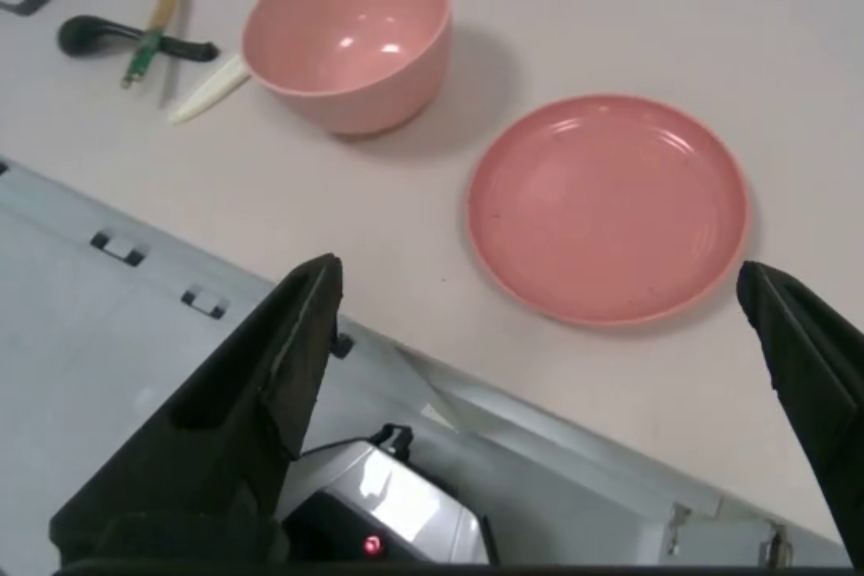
0.08 meters wide hole, the pink plate pass or not
A: No
B: Yes
A
How far is the pink plate from where the picture was taken?
A: 0.364 meters
B: 0.122 meters
C: 0.210 meters
A
